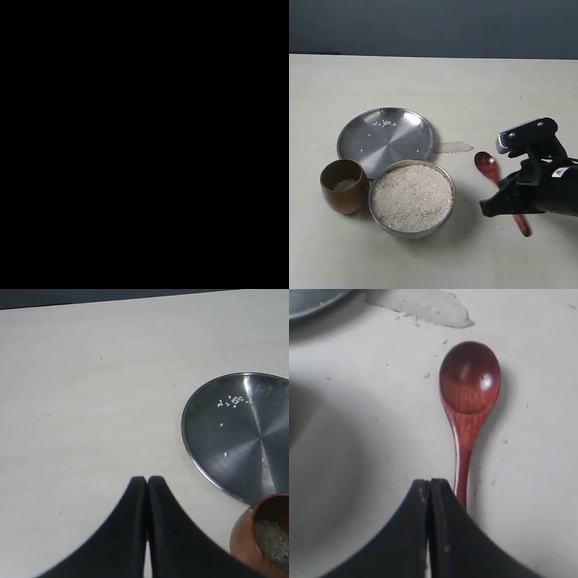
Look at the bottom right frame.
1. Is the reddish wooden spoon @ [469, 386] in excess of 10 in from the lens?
no
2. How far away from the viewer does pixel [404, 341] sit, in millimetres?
~210 mm
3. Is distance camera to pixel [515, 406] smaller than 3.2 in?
no
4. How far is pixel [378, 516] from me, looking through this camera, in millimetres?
~177 mm
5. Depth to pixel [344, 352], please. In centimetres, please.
~20.9 cm
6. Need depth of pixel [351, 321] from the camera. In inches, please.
~8.5 in
